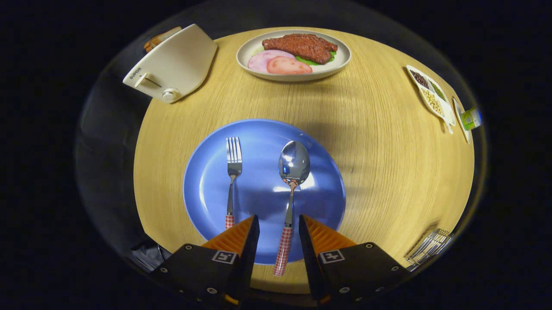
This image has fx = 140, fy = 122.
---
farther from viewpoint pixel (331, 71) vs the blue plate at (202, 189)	blue plate at (202, 189)
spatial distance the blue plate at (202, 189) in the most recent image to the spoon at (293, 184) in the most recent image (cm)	13
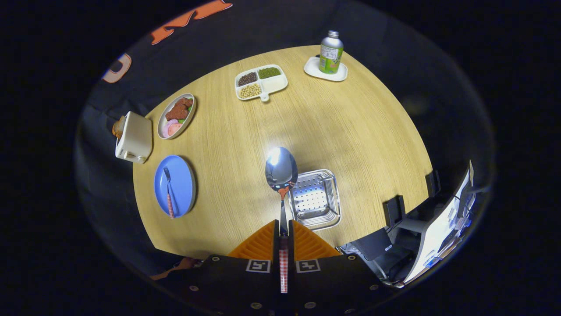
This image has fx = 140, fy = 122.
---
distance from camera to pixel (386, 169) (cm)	28
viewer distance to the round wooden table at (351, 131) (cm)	31
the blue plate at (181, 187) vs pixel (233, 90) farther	pixel (233, 90)
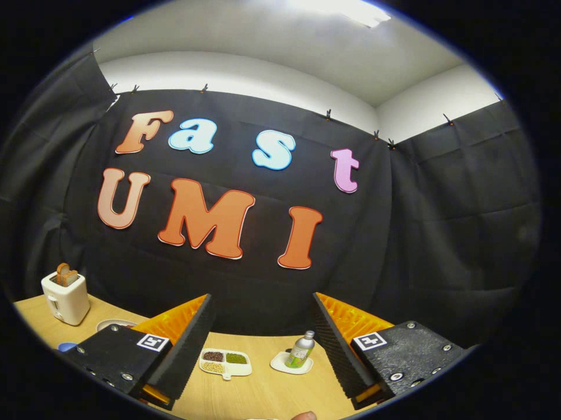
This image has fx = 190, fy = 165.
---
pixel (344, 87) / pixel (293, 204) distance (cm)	196
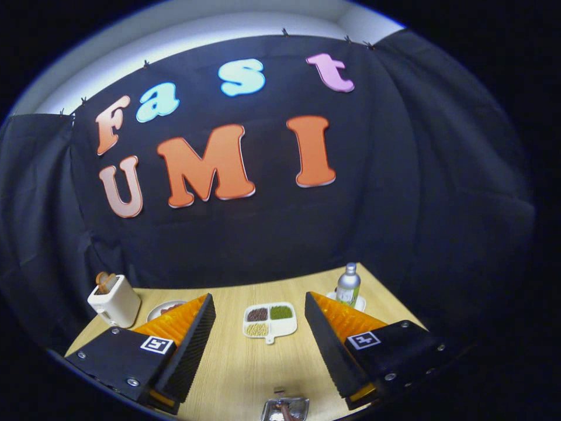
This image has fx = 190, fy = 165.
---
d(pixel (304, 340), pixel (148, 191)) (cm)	83
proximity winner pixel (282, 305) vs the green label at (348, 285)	green label at (348, 285)
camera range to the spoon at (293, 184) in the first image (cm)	16
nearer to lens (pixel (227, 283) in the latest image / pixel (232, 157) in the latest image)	pixel (232, 157) in the latest image
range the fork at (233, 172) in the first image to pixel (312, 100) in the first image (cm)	16
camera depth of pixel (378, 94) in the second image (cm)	31
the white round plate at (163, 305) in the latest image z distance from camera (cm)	51
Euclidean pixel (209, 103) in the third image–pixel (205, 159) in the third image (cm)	43
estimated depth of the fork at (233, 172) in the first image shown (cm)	18
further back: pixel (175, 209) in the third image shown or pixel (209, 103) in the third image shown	pixel (209, 103) in the third image shown
